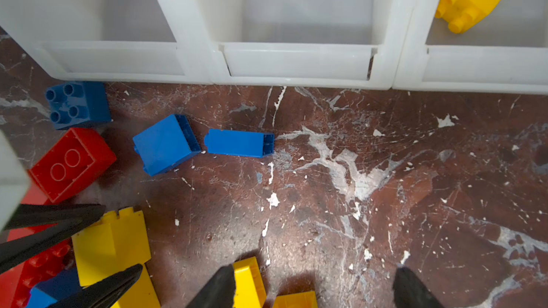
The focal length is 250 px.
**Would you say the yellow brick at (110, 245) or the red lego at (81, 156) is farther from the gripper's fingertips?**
red lego

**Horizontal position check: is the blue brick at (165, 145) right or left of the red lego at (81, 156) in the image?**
right

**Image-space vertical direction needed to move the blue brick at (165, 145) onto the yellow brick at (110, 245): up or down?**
down

